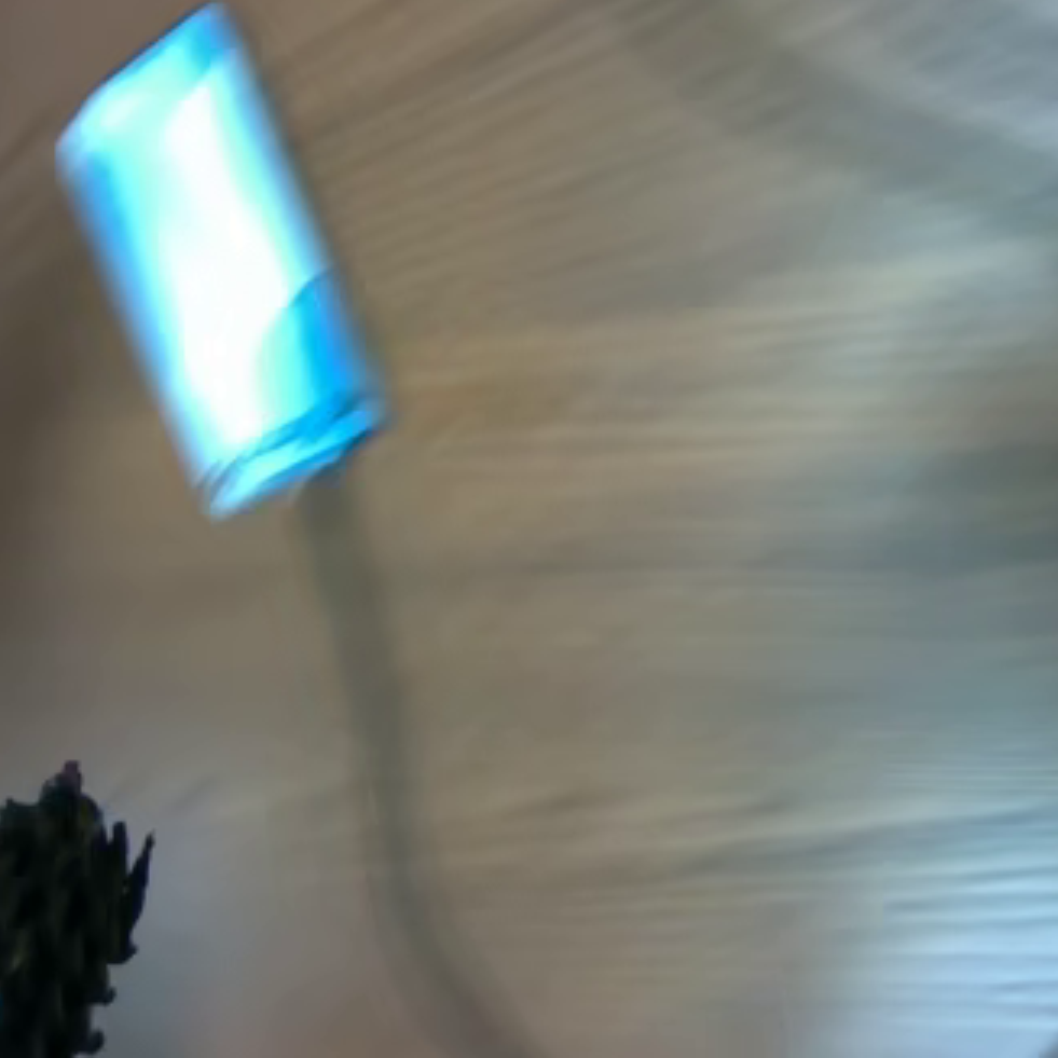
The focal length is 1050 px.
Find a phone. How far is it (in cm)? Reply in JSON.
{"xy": [182, 186], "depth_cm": 37.3}
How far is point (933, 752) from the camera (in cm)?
32.1
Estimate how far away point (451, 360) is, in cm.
35.7
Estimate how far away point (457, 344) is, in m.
0.354
